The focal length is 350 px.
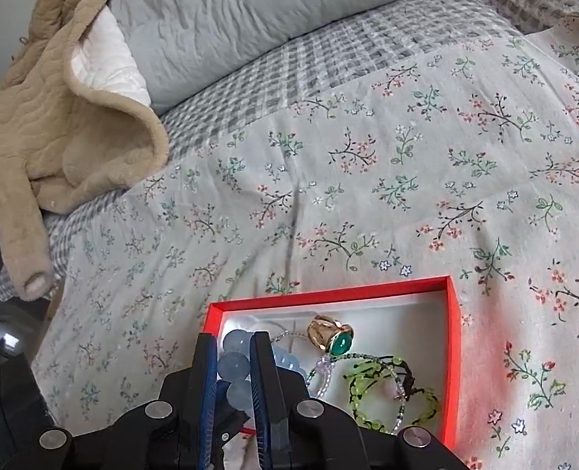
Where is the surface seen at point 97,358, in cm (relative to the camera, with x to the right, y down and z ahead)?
(-24.8, 16.2, 38.2)

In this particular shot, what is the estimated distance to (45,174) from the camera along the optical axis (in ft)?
2.679

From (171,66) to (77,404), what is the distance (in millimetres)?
636

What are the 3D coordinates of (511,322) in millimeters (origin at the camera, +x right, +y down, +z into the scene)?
(145, 52, 186)

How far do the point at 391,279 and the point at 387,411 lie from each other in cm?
10.6

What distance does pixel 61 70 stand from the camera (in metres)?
0.727

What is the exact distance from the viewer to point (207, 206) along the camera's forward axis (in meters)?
0.453

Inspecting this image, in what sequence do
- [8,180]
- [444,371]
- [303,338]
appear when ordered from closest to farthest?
[444,371], [303,338], [8,180]

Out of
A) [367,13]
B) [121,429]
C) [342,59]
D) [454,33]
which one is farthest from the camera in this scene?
[367,13]

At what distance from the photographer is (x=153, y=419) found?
0.227ft

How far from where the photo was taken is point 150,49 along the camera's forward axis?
0.619m

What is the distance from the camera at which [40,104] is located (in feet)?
2.483

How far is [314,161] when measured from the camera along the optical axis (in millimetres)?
383

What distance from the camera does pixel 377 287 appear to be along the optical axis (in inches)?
7.74

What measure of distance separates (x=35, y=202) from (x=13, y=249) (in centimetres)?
15.3

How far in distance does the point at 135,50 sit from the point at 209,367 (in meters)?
0.756

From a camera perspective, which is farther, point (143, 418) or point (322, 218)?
point (322, 218)

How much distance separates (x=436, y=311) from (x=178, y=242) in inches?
14.77

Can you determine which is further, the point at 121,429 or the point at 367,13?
the point at 367,13

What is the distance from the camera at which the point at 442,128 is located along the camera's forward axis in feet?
1.033

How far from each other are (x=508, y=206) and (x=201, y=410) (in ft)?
0.843

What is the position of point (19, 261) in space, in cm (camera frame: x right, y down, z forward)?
(-68.7, 6.1, 69.4)

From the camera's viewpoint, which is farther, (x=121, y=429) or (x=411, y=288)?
(x=411, y=288)
